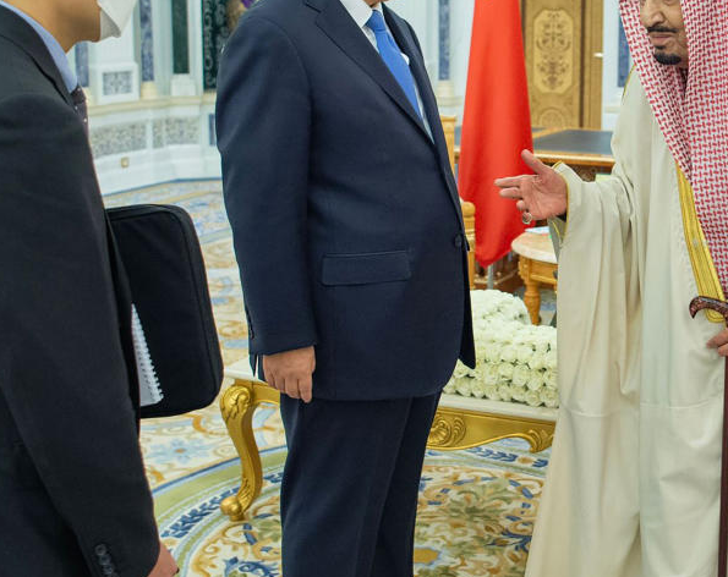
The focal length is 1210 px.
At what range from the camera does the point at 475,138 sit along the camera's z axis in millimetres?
5166

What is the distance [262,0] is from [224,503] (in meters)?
1.77

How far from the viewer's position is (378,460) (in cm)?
230

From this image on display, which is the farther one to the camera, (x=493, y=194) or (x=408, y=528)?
(x=493, y=194)

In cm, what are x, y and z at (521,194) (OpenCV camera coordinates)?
(31, -19, 238)

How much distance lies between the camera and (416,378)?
2228 mm

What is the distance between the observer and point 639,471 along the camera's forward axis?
2.46 metres

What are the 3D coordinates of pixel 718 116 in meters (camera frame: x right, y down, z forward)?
(0.68, -0.33, 2.27)

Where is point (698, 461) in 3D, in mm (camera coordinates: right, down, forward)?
(657, 341, 2344)

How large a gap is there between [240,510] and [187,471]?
47cm

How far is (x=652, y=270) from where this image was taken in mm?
2413

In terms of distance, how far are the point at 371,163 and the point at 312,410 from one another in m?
0.48

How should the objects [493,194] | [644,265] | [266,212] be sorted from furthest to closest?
[493,194] > [644,265] > [266,212]

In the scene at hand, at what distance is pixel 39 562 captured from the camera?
1.32 m

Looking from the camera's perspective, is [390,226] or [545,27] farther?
[545,27]

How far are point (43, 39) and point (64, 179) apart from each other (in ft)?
0.70

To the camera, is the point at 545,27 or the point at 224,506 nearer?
the point at 224,506

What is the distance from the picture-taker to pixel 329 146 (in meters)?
2.13

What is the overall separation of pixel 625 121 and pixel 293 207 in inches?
31.8

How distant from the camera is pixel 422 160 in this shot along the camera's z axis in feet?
7.22

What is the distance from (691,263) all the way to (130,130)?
810 cm

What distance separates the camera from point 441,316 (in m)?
2.25

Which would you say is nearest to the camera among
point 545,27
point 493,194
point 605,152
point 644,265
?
point 644,265
